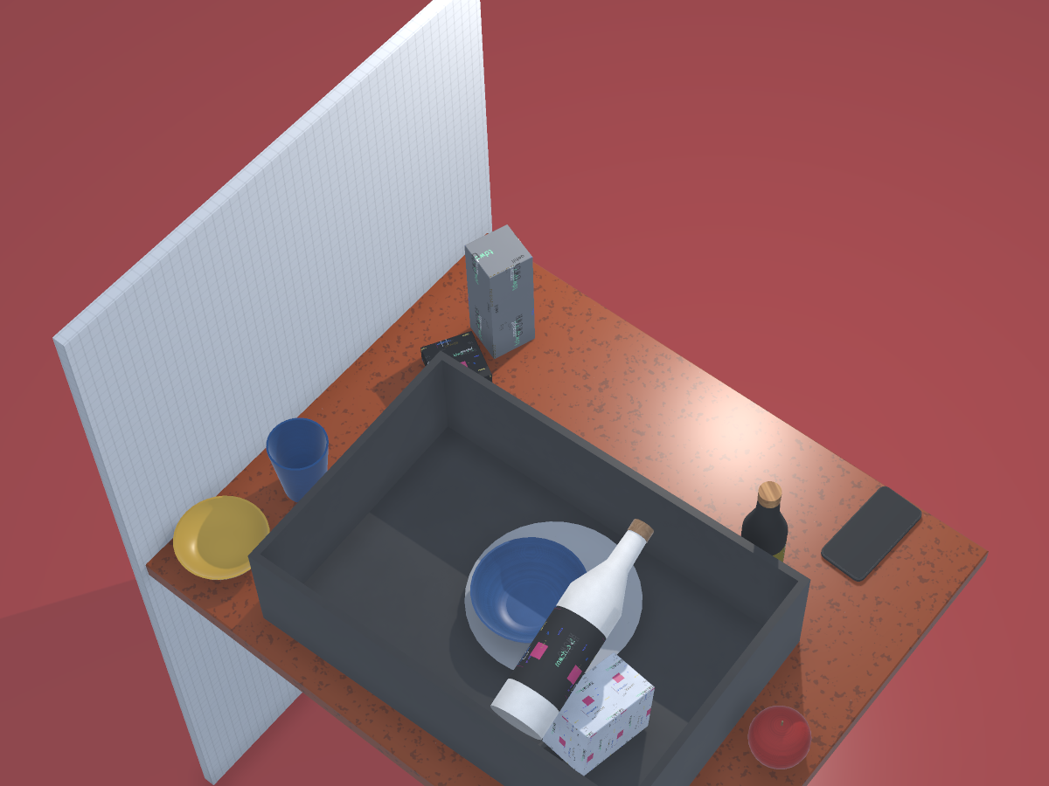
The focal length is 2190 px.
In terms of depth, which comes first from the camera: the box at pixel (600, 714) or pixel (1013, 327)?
the box at pixel (600, 714)

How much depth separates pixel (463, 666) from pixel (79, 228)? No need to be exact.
roughly 1.4 metres

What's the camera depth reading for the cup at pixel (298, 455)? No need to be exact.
roughly 3.1 metres

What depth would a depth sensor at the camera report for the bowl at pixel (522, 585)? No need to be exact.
roughly 3.0 metres

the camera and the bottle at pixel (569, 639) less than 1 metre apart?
no

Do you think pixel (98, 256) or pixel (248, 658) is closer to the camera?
pixel (248, 658)

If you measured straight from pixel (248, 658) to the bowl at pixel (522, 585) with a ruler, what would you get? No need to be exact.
roughly 0.7 metres

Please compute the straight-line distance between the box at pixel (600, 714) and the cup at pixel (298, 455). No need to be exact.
roughly 0.6 metres

